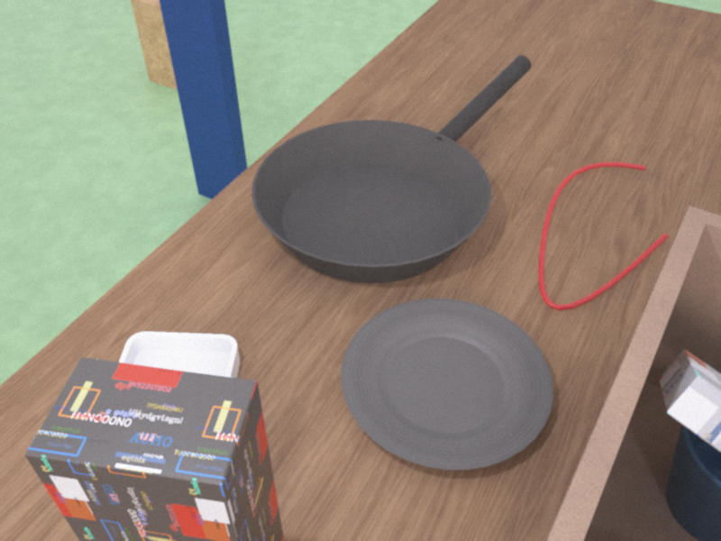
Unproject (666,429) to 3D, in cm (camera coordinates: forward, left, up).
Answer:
(53.6, -23.9, -12.4)

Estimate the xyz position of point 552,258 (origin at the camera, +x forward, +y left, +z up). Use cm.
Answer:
(68.0, -19.0, 1.2)

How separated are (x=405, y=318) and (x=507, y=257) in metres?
0.141

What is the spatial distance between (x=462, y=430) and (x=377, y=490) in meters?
0.083

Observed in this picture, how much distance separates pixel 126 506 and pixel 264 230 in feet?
1.316

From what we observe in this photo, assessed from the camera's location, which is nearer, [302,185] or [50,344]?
[50,344]

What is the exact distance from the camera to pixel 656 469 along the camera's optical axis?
512mm

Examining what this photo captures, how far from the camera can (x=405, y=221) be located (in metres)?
0.714

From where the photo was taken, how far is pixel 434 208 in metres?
0.729

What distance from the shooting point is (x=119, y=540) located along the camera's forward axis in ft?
1.223

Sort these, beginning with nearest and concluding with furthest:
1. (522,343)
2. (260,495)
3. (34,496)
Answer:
(260,495) → (34,496) → (522,343)

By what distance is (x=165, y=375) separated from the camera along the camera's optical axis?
13.84 inches

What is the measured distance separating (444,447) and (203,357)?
21.8 cm

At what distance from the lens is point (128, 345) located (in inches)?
22.49

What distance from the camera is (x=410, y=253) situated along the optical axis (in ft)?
2.225

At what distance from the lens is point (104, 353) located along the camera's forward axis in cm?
59.2

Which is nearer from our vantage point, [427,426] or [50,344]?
[427,426]

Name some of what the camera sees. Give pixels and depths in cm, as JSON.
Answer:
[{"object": "box", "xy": [158, 456], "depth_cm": 31.8}, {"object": "pan", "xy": [378, 192], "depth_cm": 74.8}]
